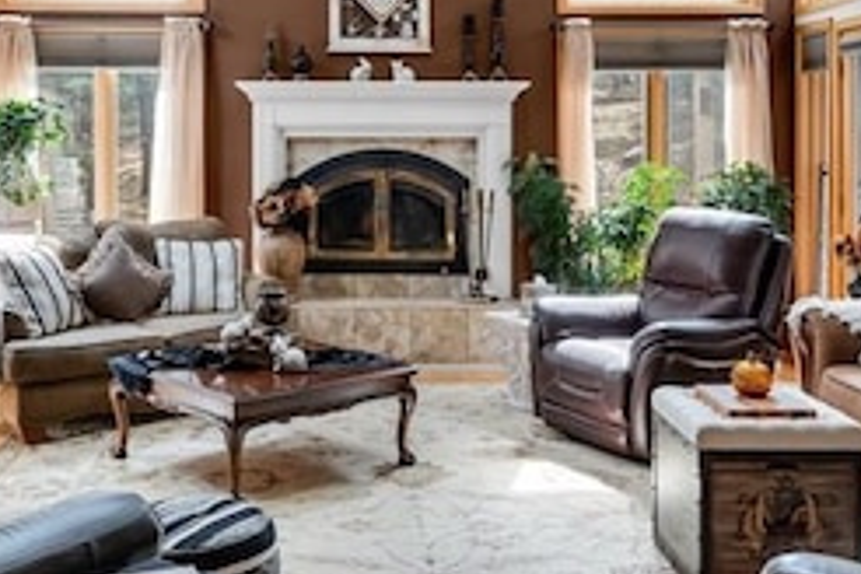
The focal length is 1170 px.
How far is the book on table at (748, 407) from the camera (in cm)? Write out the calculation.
Opposite edges: (700, 399), (817, 405)
Real size ≈ 37.1 cm
Size in pixels = √((817 − 700)² + (405 − 399)²) = 117 px
Depth = focal length × real size / size in pixels = 1170 × 37.1 / 117 = 371.0 cm
